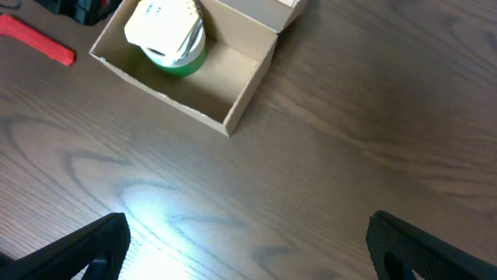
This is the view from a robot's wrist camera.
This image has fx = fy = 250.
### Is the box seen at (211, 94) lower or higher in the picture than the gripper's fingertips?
higher

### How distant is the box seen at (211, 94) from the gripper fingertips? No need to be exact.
33 cm

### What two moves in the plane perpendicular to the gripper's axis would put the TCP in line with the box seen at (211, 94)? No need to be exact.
6 cm to the left, 3 cm down

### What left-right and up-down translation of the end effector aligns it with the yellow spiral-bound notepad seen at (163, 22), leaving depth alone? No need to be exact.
10 cm to the left, 7 cm up

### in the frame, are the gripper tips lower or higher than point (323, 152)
lower

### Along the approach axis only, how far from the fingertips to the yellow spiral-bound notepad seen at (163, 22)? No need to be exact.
27 cm

